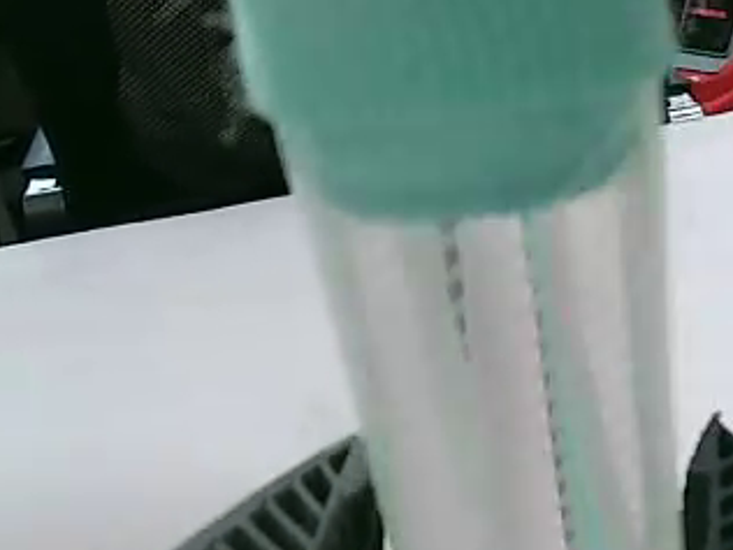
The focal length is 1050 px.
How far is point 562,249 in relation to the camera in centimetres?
9.2

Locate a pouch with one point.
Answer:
(488, 367)

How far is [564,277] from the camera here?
0.09 metres

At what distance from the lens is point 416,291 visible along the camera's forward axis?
9.4 centimetres

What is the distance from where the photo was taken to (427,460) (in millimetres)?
108

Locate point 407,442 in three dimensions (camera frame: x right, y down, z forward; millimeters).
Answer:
(4, 17, 108)

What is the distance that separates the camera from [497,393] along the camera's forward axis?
0.328ft

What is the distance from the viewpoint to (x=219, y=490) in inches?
11.81

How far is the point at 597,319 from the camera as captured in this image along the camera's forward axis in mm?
97

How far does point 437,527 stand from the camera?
11.3cm
